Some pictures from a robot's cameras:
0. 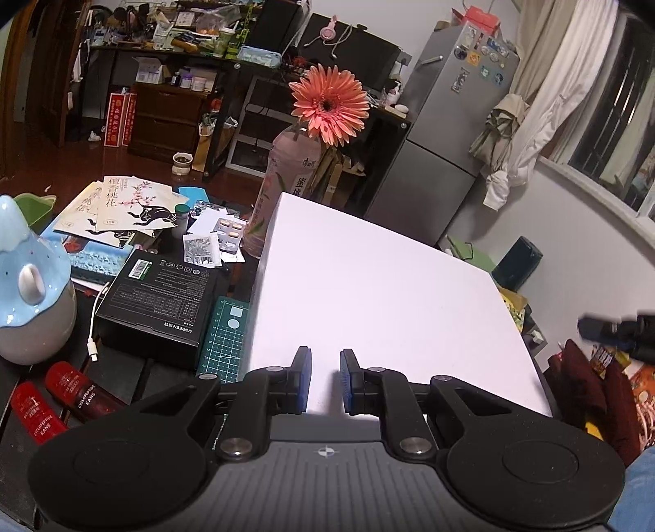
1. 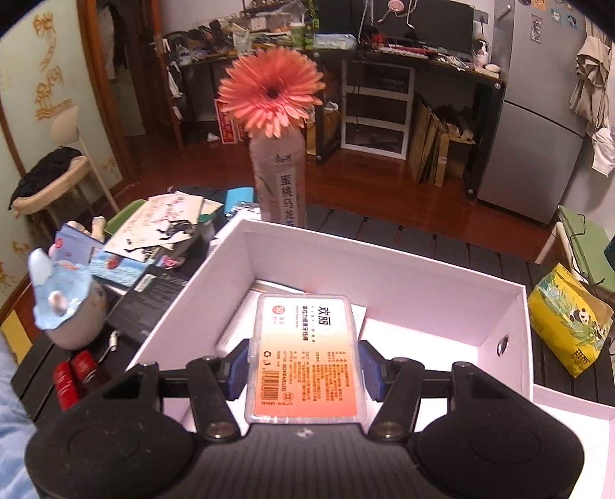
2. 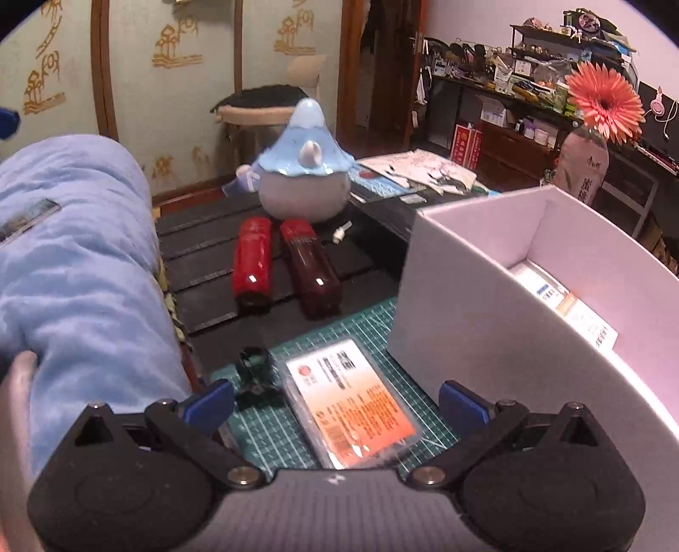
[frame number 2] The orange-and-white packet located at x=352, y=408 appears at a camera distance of 16.6 cm.
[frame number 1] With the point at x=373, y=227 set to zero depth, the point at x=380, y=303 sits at -15.5 cm.
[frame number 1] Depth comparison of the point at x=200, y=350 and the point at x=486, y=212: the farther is the point at x=486, y=212.
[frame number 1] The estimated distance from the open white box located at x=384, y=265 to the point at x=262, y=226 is 12.3 cm.
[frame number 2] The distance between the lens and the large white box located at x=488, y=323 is 14.0 cm.
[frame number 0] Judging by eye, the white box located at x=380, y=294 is 23.3 cm from the camera.
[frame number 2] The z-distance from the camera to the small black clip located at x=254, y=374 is 18.3 cm.
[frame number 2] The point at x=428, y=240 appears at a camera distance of 15.7 cm.
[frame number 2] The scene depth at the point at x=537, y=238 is 28.3 cm.
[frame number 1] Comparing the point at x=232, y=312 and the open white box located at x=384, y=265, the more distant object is the point at x=232, y=312.
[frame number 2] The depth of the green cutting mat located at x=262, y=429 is 18.3 cm.
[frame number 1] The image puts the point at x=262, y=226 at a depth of 27.7 cm.
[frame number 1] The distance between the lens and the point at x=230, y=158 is 178.1 cm.
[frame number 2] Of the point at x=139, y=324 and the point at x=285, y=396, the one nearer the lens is the point at x=285, y=396.
